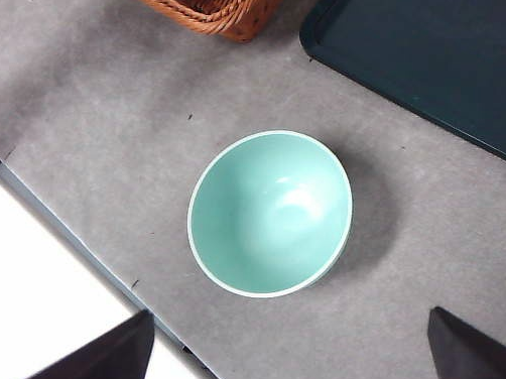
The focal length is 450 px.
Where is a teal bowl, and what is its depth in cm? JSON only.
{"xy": [270, 215], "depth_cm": 36.6}
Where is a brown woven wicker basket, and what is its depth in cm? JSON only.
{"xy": [237, 13], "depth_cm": 35.8}
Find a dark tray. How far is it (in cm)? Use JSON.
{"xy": [495, 56], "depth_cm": 34.6}
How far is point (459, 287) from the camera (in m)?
0.311
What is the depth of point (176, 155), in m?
0.412
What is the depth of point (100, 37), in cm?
48.2
